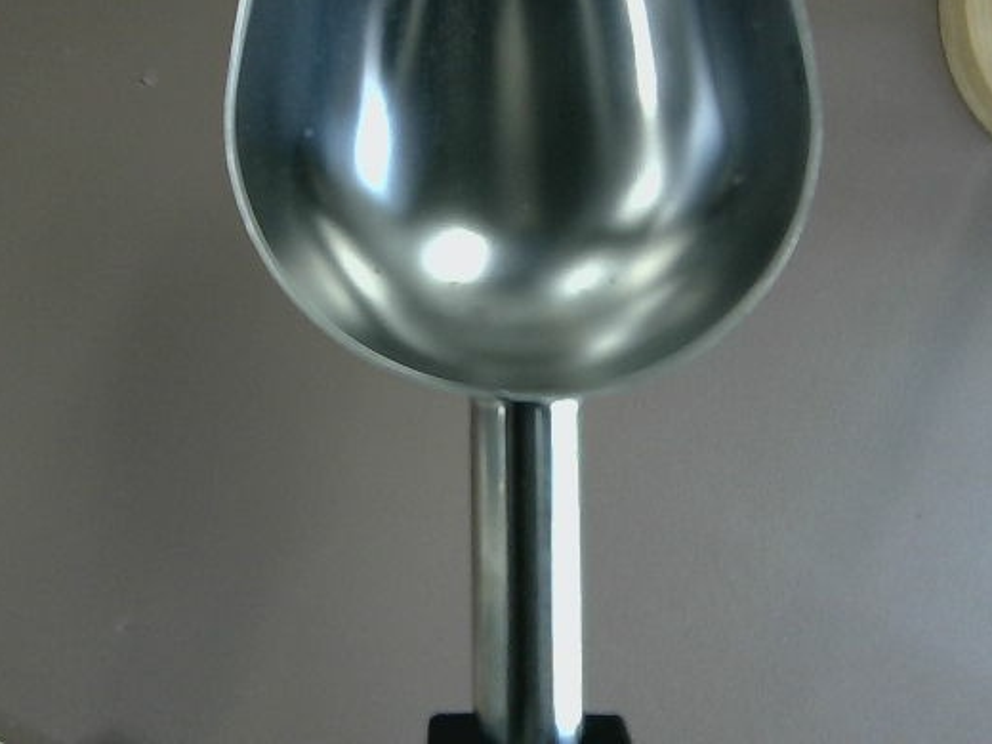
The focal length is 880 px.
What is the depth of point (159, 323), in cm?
37.6
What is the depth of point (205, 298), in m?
0.378
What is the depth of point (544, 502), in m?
0.112
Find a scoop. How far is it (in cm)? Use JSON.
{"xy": [521, 105], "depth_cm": 13.1}
